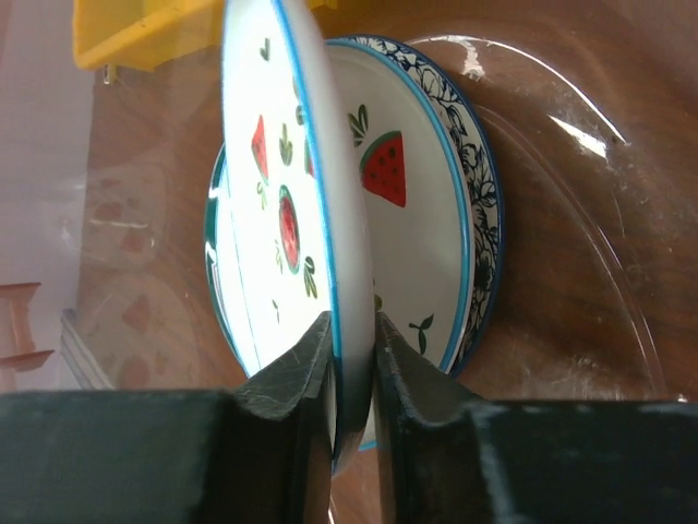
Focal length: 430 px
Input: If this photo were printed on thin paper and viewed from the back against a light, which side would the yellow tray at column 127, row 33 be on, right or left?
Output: right
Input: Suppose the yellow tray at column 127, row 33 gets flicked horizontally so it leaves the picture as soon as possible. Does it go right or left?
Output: left
